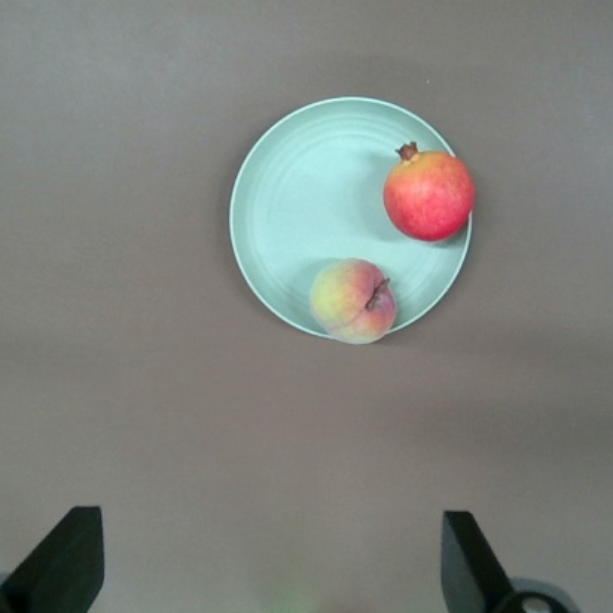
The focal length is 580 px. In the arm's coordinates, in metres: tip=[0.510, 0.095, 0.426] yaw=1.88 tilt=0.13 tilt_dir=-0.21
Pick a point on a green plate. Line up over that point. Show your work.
Green plate: pixel (307, 210)
Where the gripper would land: (325, 290)
Offset right in the image ≈ -0.020 m
Offset up in the image ≈ 0.066 m
Image right, in the arm's axes = (cos(yaw), sin(yaw)) = (cos(1.88), sin(1.88)) = (-0.304, 0.953)
Image up, in the arm's axes = (-sin(yaw), cos(yaw)) = (-0.953, -0.304)
Move = offset right × image right + offset up × image up = -0.020 × (-0.304, 0.953) + 0.066 × (-0.953, -0.304) = (-0.057, -0.039) m
Target = tip + move = (0.510, 0.095) + (-0.057, -0.039) = (0.453, 0.056) m
Length of the move = √((-0.057)² + (-0.039)²) = 0.069 m
Lined up before the move (within 0.02 m)? 0.069 ≥ 0.02, so no
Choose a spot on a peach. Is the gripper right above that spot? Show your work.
Peach: pixel (350, 296)
Where the gripper would land: (325, 290)
Offset right in the image ≈ 0.022 m
Offset up in the image ≈ -0.005 m
Image right, in the arm's axes = (cos(yaw), sin(yaw)) = (cos(1.88), sin(1.88)) = (-0.304, 0.953)
Image up, in the arm's axes = (-sin(yaw), cos(yaw)) = (-0.953, -0.304)
Move = offset right × image right + offset up × image up = 0.022 × (-0.304, 0.953) + (-0.005) × (-0.953, -0.304) = (-0.002, 0.022) m
Target = tip + move = (0.510, 0.095) + (-0.002, 0.022) = (0.508, 0.117) m
Length of the move = √((-0.002)² + 0.022²) = 0.022 m
Lined up (within 0.02 m)? 0.022 ≥ 0.02, so no
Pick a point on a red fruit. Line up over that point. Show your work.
Red fruit: pixel (429, 188)
Where the gripper would land: (325, 290)
Offset right in the image ≈ 0.087 m
Offset up in the image ≈ 0.087 m
Image right, in the arm's axes = (cos(yaw), sin(yaw)) = (cos(1.88), sin(1.88)) = (-0.304, 0.953)
Image up, in the arm's axes = (-sin(yaw), cos(yaw)) = (-0.953, -0.304)
Move = offset right × image right + offset up × image up = 0.087 × (-0.304, 0.953) + 0.087 × (-0.953, -0.304) = (-0.109, 0.056) m
Target = tip + move = (0.510, 0.095) + (-0.109, 0.056) = (0.401, 0.151) m
Length of the move = √((-0.109)² + 0.056²) = 0.123 m
Lined up before the move (within 0.02 m)? 0.123 ≥ 0.02, so no
